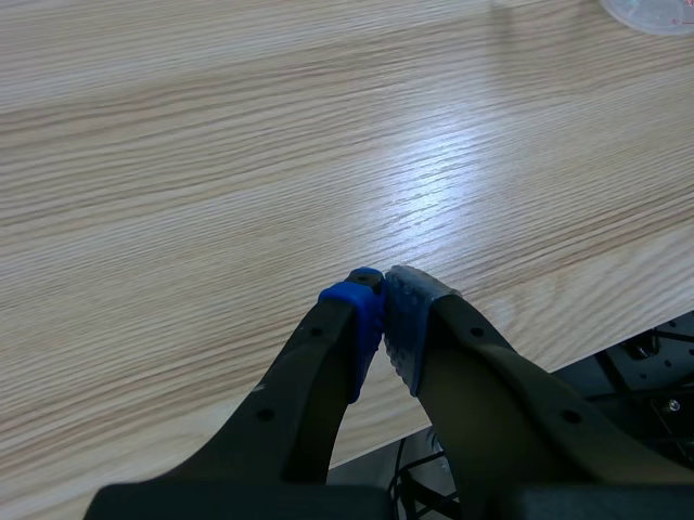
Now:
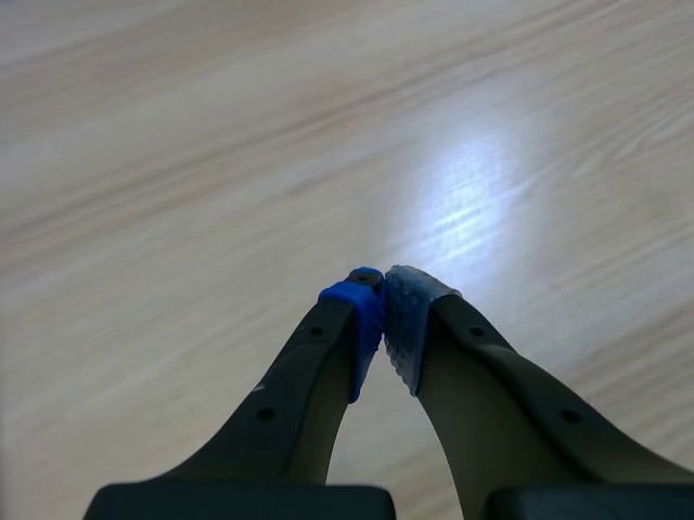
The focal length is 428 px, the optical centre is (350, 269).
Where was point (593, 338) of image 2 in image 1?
[410, 22]
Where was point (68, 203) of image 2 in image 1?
out of view
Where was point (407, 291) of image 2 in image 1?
on the gripper
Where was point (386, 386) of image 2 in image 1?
[248, 24]
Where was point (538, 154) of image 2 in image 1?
out of view
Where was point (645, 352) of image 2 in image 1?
[445, 33]
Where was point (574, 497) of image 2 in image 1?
on the gripper
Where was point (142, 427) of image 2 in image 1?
[57, 21]
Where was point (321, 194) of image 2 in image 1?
out of view
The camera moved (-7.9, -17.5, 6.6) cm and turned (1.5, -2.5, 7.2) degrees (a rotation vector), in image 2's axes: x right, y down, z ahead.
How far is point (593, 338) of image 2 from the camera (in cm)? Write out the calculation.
In image 1: (410, 22)
Lens distortion: small
Corrected for the turn = (410, 22) rotated by (-1.5, 2.5, -7.2) degrees = (398, 29)
Shift in y = 29 - 338 = -309 px
Pixels from centre = 29 - 269 = -240 px
Depth = (focal length × move down - pixels from centre × move ahead) / shift = (428 × (-17.5) - (-240) × 6.6) / (-309) = (-7490 - (-1584)) / (-309) = -5906 / (-309) = 19.1 cm
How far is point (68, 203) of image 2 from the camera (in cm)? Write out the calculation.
In image 1: out of view, so can't triangulate
Depth by eye ≈ 22.7 cm
